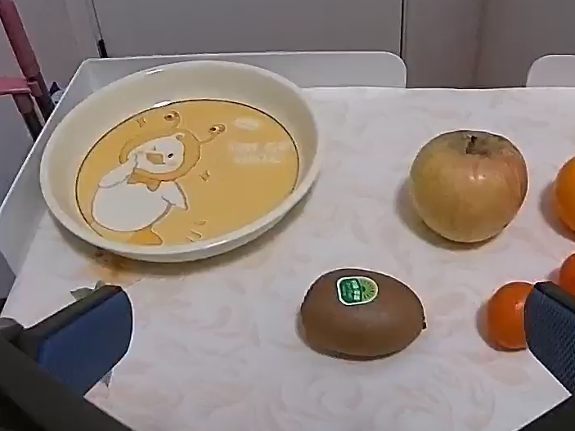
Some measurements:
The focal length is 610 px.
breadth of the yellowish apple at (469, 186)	7 cm
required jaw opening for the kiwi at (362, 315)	7 cm
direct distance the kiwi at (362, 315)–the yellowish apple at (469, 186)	10 cm
